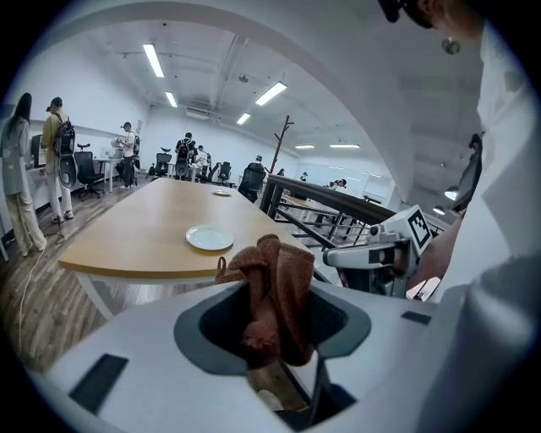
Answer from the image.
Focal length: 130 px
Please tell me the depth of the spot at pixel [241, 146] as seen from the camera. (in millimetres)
4931 millimetres
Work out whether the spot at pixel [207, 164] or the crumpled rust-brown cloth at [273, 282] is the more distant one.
the spot at pixel [207, 164]
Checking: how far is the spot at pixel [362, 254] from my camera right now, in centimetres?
14 centimetres
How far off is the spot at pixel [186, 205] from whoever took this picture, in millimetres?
581 millimetres
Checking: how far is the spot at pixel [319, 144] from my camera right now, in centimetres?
459 centimetres
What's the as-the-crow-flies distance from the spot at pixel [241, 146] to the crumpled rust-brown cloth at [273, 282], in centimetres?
585 centimetres
